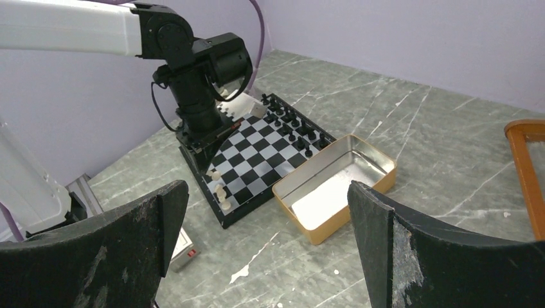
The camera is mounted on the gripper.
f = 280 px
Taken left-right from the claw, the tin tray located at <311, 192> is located 0.067m to the right.
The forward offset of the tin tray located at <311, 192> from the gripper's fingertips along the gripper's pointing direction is 0.195m.
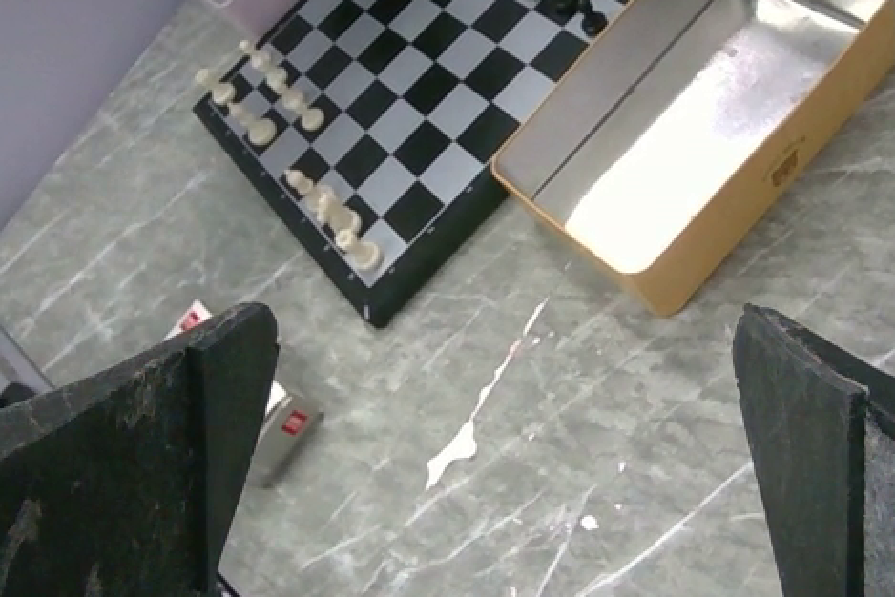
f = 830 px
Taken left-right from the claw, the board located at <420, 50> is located 0.071m to the left.
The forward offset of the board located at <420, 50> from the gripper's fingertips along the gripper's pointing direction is 0.361m.
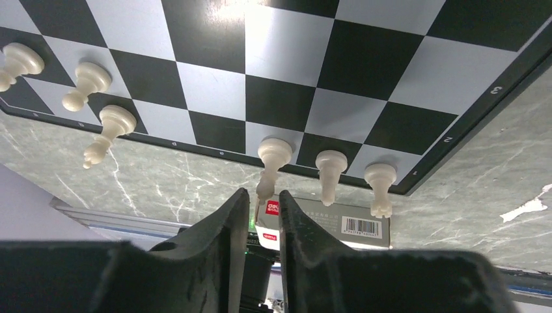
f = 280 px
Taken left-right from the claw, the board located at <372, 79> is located 0.045m to the right.
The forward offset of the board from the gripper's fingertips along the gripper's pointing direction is 0.016m.
